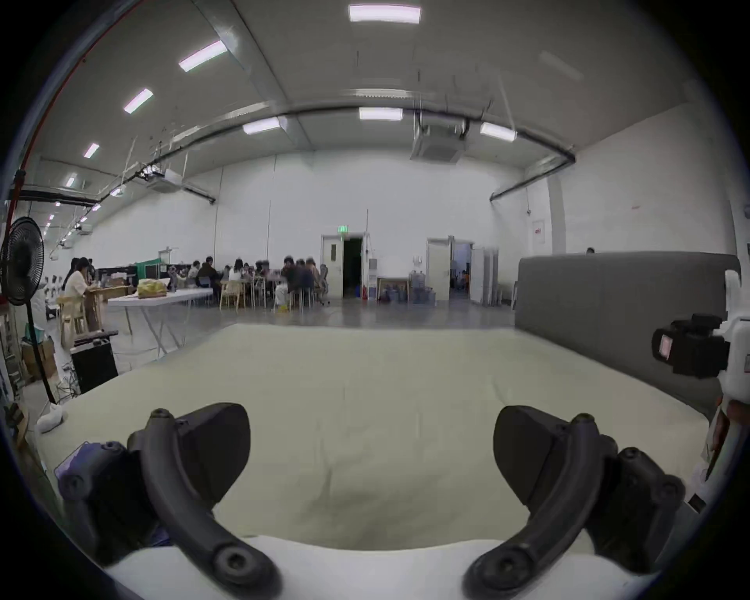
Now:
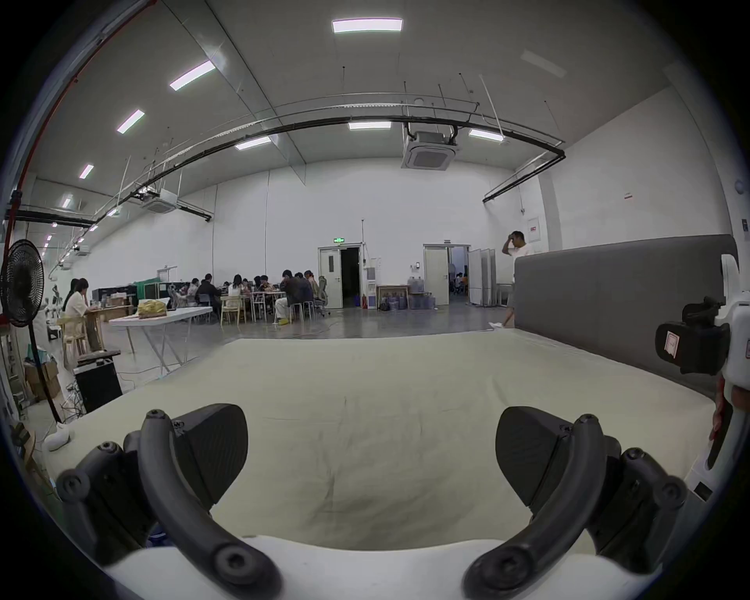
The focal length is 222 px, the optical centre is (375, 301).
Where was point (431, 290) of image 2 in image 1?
[432, 285]
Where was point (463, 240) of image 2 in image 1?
[467, 237]
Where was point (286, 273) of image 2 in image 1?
[288, 260]
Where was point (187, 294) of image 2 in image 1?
[187, 276]
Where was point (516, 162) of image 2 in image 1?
[526, 162]
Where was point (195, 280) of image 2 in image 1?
[196, 263]
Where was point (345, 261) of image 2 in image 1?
[347, 251]
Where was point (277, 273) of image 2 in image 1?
[279, 259]
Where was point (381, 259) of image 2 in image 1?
[381, 251]
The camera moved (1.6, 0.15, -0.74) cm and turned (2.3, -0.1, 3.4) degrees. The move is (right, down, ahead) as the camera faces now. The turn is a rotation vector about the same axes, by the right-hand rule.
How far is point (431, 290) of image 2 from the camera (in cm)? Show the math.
Same point in image 1: (432, 285)
Lens distortion: small
Corrected for the turn = (432, 285) rotated by (-2.3, 0.1, -3.4) degrees = (431, 291)
Disparity in y = 291 - 290 = 1 px, too small to triangulate
Depth by eye: about 748.4 cm
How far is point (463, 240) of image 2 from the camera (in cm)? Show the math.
Same point in image 1: (467, 237)
Lens distortion: too large to triangulate
Depth by eye: about 737.7 cm
